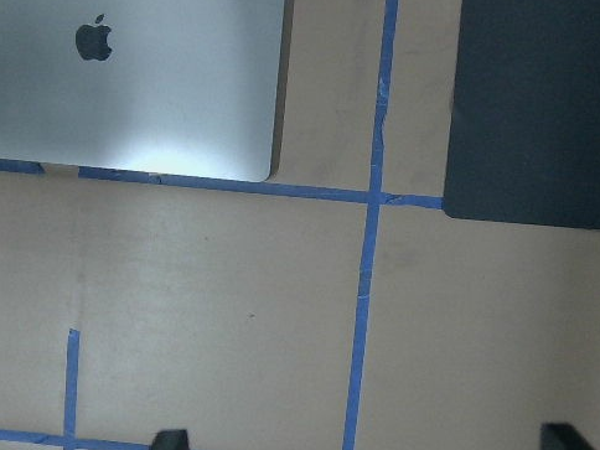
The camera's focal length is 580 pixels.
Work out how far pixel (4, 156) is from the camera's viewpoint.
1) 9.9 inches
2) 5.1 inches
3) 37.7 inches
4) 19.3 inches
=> 4
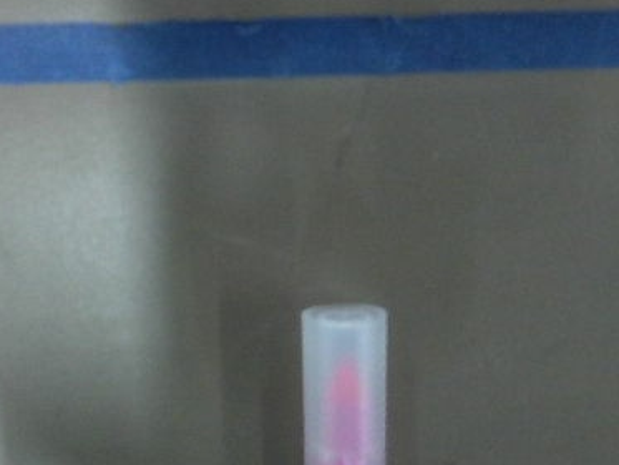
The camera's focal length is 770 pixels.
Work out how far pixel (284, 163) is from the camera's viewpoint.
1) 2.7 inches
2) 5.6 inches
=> 2
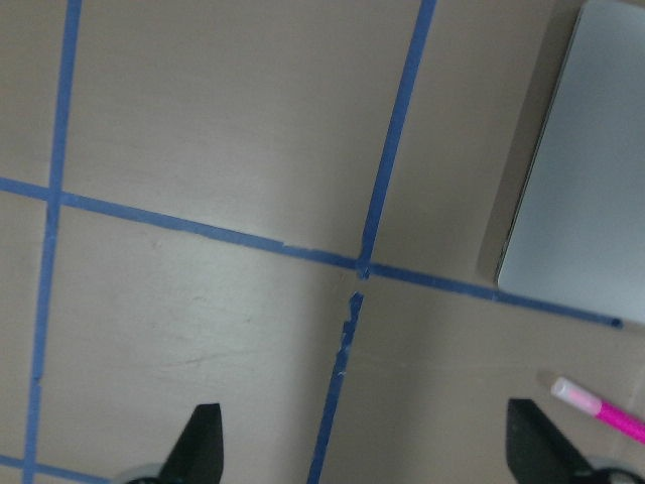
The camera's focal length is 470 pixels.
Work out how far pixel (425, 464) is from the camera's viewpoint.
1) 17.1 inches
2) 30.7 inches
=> 1
